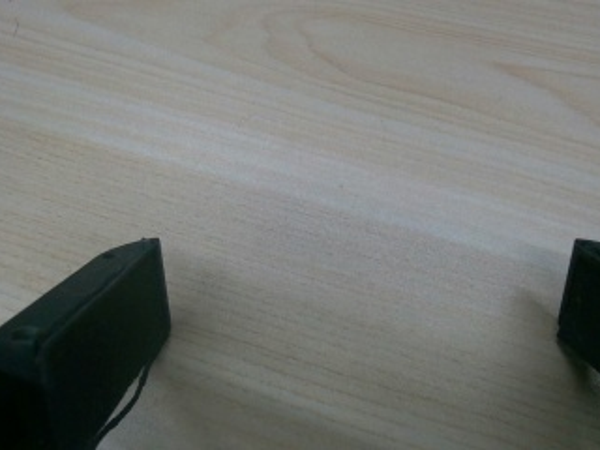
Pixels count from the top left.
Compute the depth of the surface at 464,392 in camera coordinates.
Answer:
About 3.5 inches from the camera.
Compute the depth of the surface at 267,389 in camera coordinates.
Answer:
About 3.6 inches from the camera.
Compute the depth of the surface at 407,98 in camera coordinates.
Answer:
About 5.1 inches from the camera.
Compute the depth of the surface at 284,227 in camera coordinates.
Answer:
About 4.3 inches from the camera.
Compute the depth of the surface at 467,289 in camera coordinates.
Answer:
About 3.9 inches from the camera.
